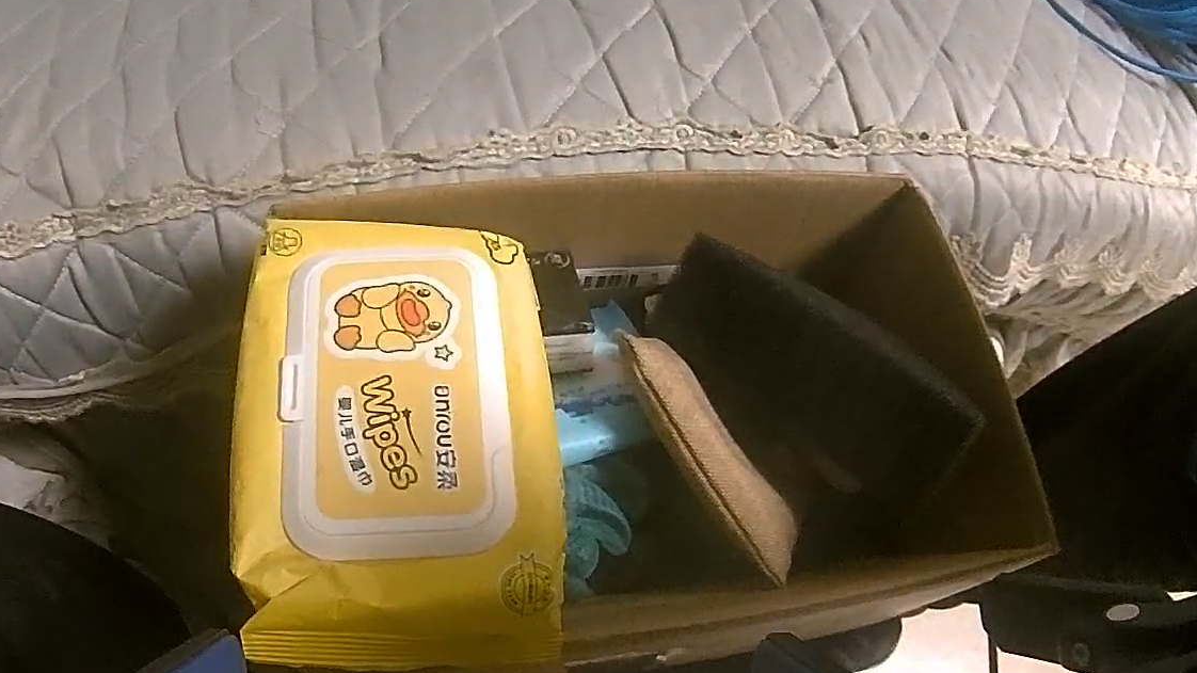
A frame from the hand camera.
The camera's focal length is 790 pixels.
### Which way does the yellow wet-wipe pack need to move, left or right, to be horizontally centred in the photo?
Right

### If the gripper fingers can only open to 20 cm, is the yellow wet-wipe pack too wide to fit between them? Write 1 for yes and 0 for no.
0

